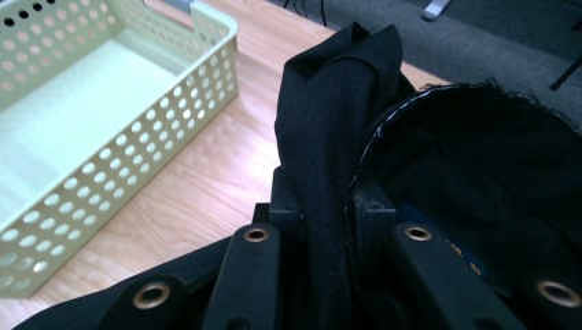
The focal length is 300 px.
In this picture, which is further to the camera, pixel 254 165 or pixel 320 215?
pixel 254 165

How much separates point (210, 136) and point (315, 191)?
0.252 metres

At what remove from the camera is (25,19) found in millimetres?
298

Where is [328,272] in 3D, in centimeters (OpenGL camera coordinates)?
(0.9, -2.6, -7.2)

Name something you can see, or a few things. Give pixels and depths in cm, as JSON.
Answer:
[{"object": "pale green basket", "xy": [103, 117], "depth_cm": 32.2}, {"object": "black garment", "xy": [343, 124], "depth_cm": 8.5}]

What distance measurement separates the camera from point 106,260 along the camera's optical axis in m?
0.250

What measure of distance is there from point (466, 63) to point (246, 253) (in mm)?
1538

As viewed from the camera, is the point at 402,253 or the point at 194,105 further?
the point at 194,105

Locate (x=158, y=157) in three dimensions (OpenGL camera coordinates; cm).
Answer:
(-12.2, 0.8, -27.6)

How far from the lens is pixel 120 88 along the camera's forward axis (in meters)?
0.341

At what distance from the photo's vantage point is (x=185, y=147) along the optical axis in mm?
304

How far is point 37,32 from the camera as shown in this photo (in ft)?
1.019

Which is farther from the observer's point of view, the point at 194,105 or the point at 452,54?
the point at 452,54

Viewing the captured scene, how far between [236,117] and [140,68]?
14.2 centimetres

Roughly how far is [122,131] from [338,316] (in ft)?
0.680

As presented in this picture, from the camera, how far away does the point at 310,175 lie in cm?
7.9

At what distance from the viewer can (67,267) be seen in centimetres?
24.7

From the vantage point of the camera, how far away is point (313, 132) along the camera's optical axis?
0.083 metres
